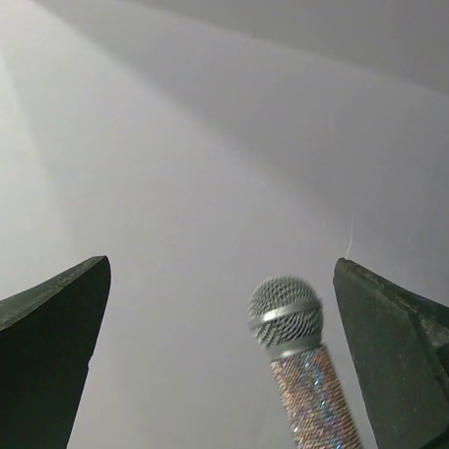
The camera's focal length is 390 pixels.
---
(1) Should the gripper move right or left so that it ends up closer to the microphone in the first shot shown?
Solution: Right.
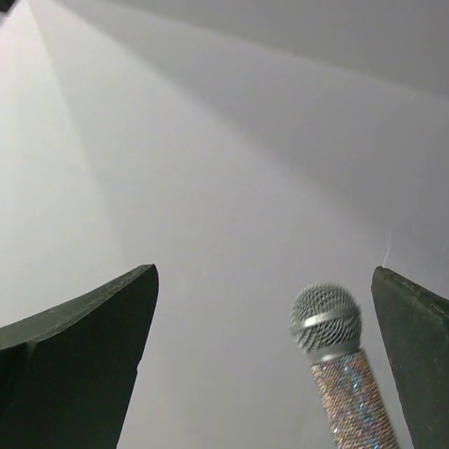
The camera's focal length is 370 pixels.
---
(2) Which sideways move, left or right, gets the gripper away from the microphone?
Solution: Left.
